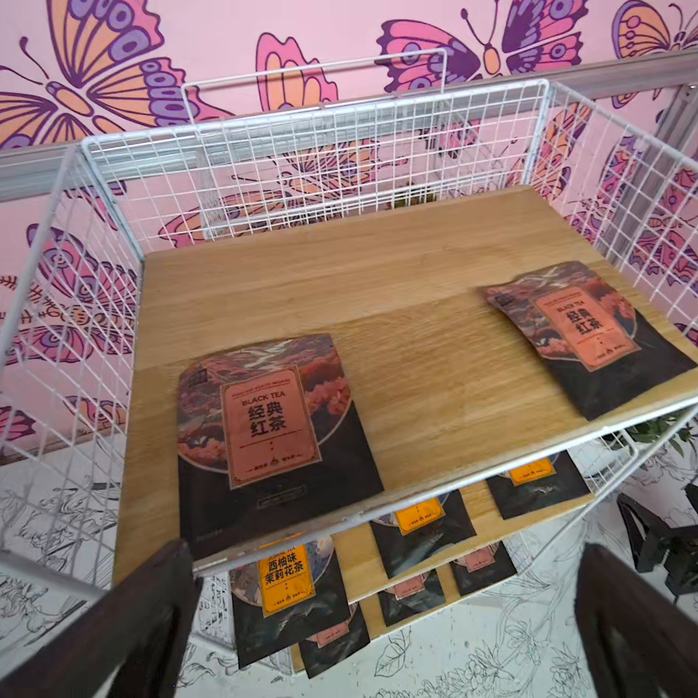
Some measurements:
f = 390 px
Prompt: Depth to the top board at (390, 289), please. (in metres)
Response: Roughly 0.240 meters.

Prompt: To get the tool pointing straight at the top board at (390, 289), which way do I go and by how much, in metres?
Response: 0.003 meters to the right, then 0.007 meters up.

